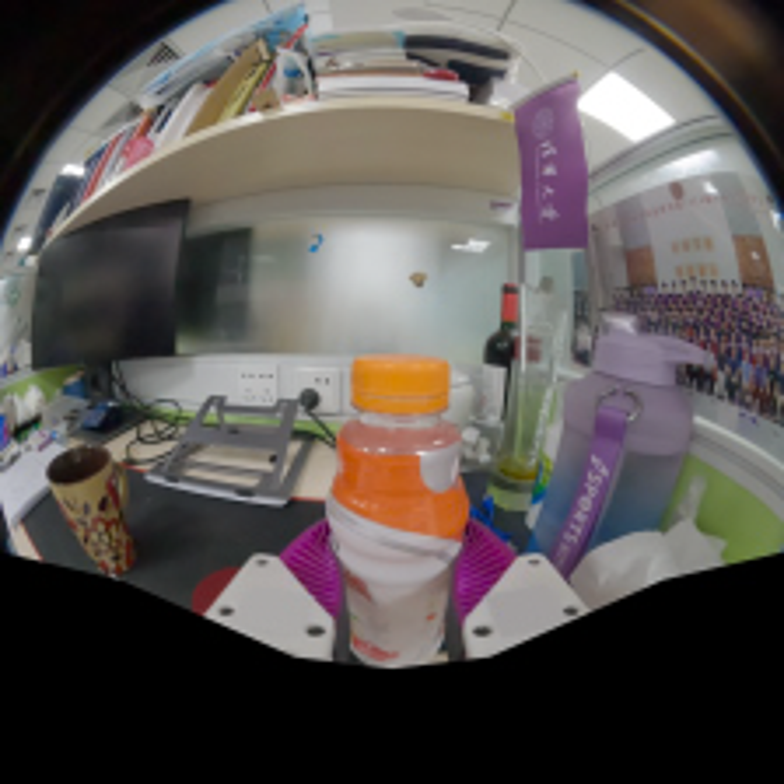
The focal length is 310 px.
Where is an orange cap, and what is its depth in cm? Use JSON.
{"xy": [400, 386], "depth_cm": 9.4}
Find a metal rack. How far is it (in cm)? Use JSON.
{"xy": [222, 456], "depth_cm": 42.6}
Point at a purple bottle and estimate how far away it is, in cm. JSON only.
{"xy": [617, 439], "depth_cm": 12.8}
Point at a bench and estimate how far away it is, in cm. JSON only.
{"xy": [211, 516], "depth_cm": 27.6}
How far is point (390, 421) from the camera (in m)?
0.10
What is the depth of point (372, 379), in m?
0.10
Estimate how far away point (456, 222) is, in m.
0.49
